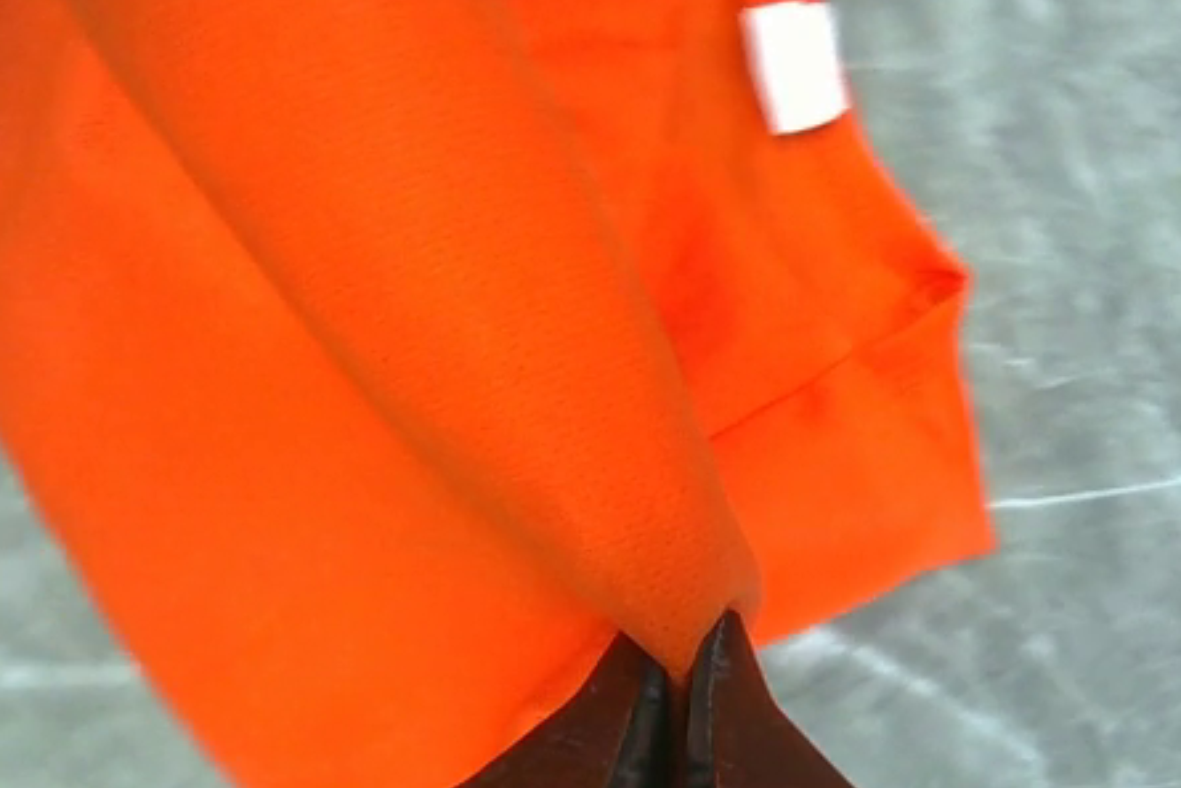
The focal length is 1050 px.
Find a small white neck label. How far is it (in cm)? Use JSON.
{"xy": [789, 35], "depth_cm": 22.4}
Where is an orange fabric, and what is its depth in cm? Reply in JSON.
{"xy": [359, 240], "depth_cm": 12.3}
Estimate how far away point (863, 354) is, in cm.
25.0
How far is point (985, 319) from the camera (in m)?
0.260
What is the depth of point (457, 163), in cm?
12.7
